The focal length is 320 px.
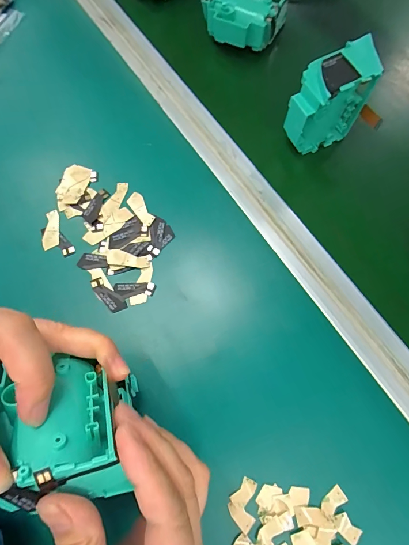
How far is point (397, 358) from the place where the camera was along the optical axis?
252mm

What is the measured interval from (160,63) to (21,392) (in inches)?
13.58

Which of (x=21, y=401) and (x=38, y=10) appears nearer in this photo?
(x=21, y=401)

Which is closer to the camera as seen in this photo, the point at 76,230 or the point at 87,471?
the point at 87,471

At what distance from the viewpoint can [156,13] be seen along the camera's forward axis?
37.7cm

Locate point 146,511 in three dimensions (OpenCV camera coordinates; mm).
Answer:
(-25, 104, 141)

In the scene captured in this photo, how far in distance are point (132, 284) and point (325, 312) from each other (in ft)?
0.53

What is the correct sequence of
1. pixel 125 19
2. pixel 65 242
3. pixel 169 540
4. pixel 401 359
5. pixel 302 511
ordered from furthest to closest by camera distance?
pixel 125 19, pixel 65 242, pixel 401 359, pixel 302 511, pixel 169 540

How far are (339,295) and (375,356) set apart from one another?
5.4 centimetres

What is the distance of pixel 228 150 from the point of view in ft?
1.03

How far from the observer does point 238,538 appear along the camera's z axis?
8.59 inches

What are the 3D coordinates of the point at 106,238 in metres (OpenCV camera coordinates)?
(-0.087, -0.030, 0.287)

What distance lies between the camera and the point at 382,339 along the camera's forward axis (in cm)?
25.5

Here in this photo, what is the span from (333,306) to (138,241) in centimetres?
17.5

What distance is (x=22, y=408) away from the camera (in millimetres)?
147

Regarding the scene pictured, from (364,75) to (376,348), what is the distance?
21.3 centimetres

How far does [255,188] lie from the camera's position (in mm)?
302

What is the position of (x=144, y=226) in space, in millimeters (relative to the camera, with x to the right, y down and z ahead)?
(-53, -41, 289)

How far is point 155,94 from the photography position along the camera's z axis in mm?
336

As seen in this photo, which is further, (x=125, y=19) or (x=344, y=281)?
(x=125, y=19)

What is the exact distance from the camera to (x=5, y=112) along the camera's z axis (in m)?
0.45

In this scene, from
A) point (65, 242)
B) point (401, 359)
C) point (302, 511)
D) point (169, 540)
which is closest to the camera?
point (169, 540)

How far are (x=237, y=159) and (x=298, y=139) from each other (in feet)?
0.19
